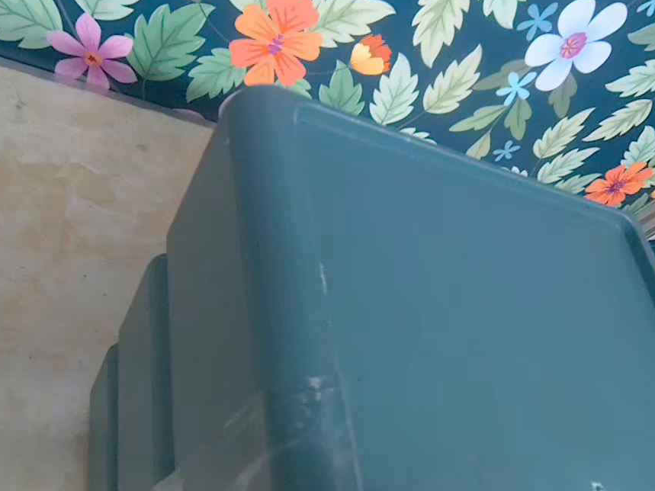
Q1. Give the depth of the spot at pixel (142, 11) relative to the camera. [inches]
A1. 15.4

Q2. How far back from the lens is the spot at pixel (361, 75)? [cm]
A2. 46.8

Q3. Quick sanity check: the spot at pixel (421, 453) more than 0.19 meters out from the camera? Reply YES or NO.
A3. NO

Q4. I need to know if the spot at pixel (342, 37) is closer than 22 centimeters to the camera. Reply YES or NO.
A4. NO

